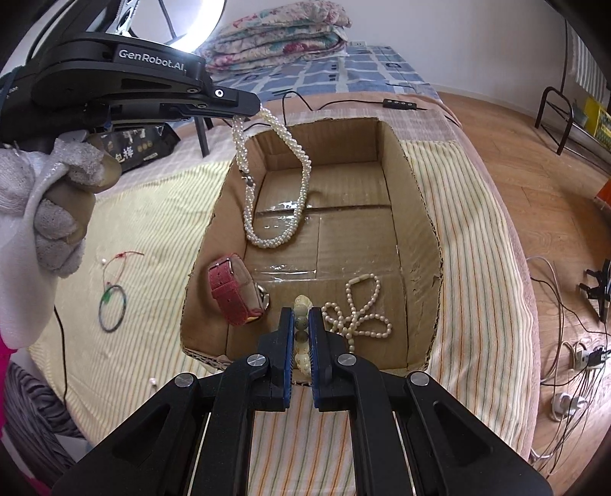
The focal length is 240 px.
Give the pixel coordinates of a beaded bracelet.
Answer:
[302,301]

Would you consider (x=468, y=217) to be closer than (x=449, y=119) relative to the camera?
Yes

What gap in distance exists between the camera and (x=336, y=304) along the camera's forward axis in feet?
0.615

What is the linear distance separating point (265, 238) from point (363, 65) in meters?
0.859

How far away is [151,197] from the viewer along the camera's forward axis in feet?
1.204

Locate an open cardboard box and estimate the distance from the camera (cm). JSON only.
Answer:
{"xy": [420, 214], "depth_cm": 16.0}

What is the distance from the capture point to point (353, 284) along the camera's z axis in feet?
0.640

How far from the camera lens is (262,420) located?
0.504 feet

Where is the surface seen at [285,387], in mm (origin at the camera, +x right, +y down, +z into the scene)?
(-5, 45, 70)

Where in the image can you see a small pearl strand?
[359, 309]

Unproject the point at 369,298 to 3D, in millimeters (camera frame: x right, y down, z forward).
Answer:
(56, 37, 184)

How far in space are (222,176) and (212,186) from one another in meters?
0.021

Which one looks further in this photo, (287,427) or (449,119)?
(449,119)

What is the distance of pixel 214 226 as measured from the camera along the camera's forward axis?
20.0 cm

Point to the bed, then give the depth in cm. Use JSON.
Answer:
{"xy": [470, 214], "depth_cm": 20.7}

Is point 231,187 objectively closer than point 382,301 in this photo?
No

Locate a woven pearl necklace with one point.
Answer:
(275, 179)

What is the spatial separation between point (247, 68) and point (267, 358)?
4.050 feet

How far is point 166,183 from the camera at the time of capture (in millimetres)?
377

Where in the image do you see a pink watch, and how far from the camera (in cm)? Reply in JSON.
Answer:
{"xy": [233, 294], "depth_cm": 15.7}

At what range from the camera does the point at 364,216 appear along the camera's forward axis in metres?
0.234

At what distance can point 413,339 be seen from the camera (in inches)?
5.87
